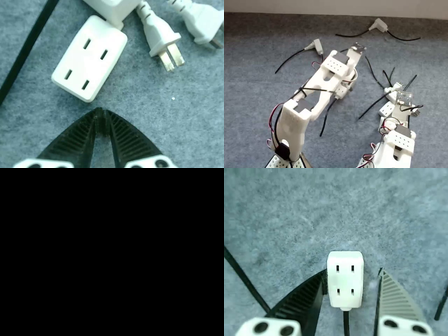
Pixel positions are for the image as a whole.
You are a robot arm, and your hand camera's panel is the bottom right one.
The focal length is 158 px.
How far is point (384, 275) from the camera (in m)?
0.12
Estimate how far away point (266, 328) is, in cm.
7.3
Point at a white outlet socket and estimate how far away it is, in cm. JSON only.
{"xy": [344, 280], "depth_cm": 13.1}
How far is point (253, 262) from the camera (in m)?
0.15
